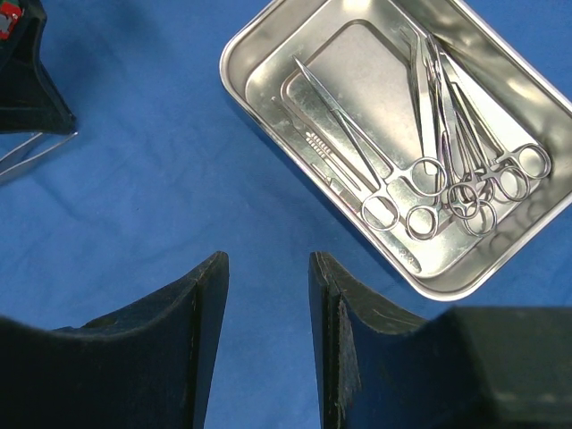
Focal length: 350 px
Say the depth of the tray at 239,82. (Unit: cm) 27.3 centimetres.
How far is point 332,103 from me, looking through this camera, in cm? 28.3 centimetres.
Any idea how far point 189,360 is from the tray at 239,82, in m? 0.232 metres.
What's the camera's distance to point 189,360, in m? 0.090 metres.
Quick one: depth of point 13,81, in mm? 226 millimetres.
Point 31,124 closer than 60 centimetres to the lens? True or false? True.
